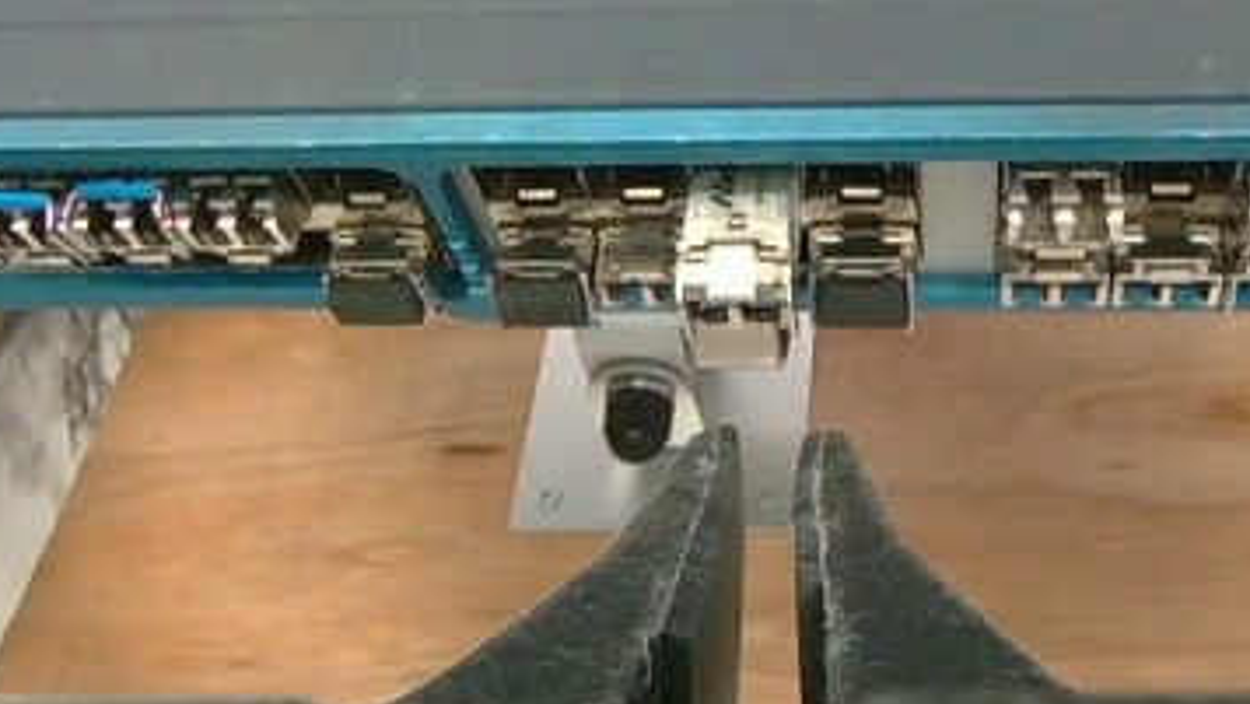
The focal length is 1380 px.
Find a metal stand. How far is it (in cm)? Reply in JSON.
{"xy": [572, 485], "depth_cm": 47.0}
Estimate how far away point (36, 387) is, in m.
0.54
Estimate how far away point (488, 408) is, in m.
0.50
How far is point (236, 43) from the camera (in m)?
0.18
